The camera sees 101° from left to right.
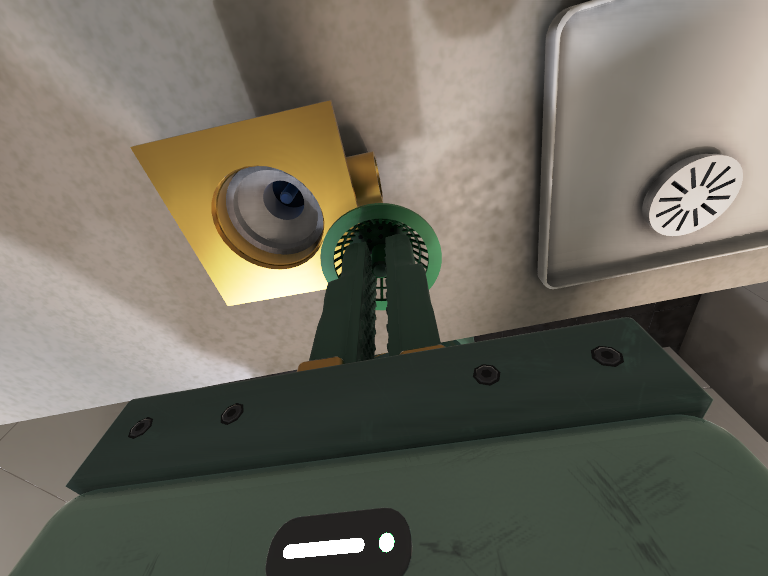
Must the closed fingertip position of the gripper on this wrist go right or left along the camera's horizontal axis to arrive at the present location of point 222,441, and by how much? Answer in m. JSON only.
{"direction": "left", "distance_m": 0.028}

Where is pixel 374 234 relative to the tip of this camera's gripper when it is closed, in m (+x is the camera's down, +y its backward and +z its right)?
(-0.011, -0.002, -0.003)

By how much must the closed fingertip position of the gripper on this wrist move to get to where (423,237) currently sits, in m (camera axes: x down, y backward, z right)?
(-0.008, 0.010, 0.019)

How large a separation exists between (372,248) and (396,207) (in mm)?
30

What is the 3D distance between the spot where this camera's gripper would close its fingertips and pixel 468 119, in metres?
0.13

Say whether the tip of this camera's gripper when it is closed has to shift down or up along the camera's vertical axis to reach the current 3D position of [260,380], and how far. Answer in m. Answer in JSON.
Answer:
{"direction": "down", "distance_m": 0.035}

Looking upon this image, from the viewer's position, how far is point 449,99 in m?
0.21

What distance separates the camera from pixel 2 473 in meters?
0.78

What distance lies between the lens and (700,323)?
1.30 metres

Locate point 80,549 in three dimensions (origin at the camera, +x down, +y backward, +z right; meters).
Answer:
(0.040, -0.049, -0.046)

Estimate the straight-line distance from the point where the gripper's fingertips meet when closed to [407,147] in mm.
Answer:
112

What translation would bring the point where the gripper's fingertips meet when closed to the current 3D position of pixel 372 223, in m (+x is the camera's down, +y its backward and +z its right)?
(-0.016, 0.001, -0.004)

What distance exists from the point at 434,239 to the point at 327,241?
0.156 ft

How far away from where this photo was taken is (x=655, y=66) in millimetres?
196

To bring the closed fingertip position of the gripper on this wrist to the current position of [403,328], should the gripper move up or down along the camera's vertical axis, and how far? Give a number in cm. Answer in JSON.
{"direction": "down", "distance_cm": 2.6}

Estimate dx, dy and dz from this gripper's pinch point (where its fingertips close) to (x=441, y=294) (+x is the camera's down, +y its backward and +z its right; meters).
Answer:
(0.021, -0.147, 0.055)

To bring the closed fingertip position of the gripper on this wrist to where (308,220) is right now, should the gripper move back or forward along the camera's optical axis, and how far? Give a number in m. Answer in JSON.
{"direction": "forward", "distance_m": 0.055}

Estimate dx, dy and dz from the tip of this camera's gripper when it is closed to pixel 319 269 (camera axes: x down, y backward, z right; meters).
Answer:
(0.003, -0.044, -0.038)

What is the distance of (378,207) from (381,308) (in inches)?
2.12

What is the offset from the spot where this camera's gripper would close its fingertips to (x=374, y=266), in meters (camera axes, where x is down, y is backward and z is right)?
(0.005, 0.009, -0.003)
